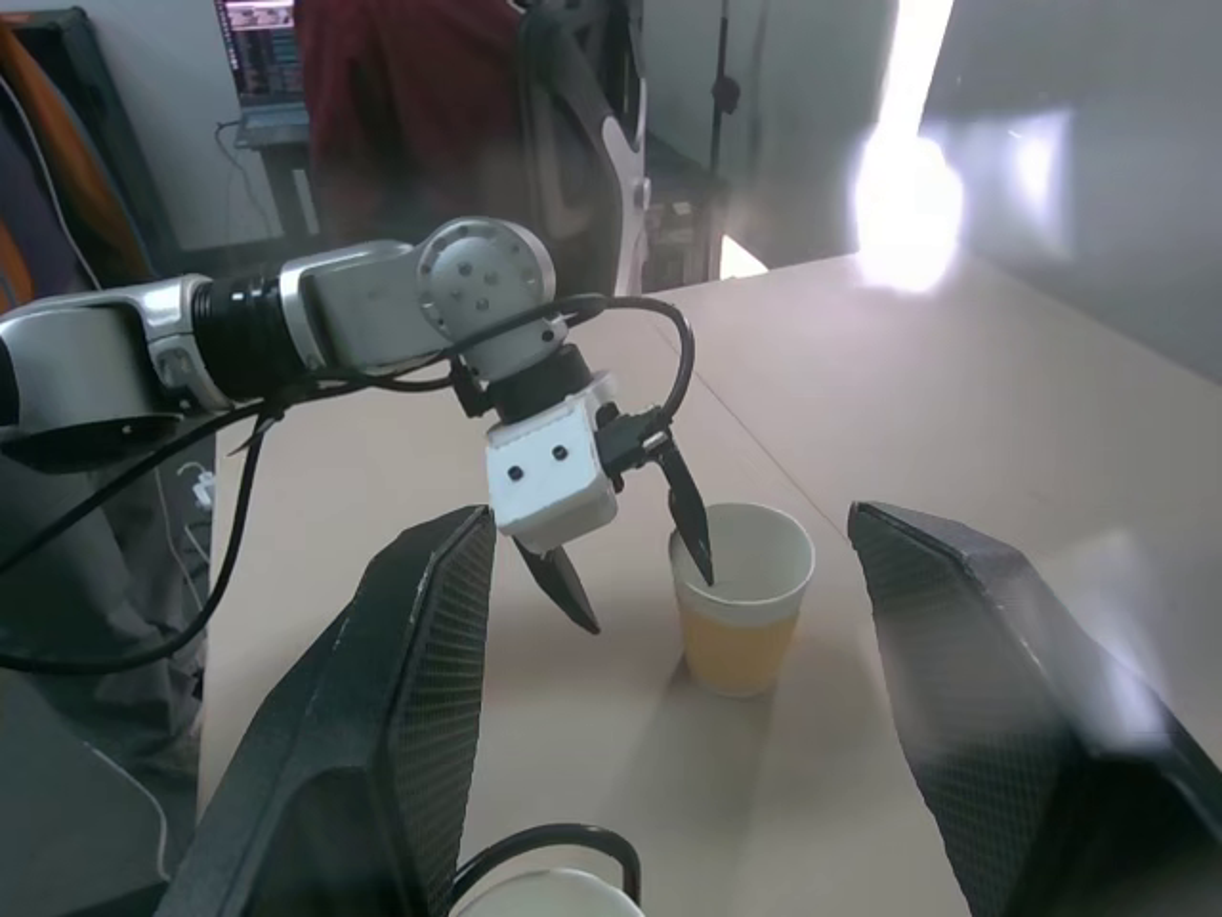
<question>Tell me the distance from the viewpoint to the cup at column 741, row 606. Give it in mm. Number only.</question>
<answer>343</answer>
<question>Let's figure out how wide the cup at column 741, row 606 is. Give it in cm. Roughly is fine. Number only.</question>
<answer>6</answer>
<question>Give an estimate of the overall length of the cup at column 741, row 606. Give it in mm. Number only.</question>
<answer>99</answer>
